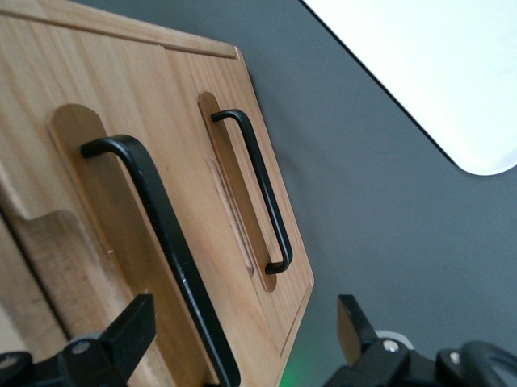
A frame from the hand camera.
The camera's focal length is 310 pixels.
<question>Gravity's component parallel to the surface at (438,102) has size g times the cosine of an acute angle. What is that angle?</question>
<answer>~89°</answer>
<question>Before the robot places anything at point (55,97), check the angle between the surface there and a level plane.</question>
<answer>~88°</answer>
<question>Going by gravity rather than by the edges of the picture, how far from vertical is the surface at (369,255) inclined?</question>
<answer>~90°</answer>
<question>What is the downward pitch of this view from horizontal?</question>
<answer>~61°</answer>
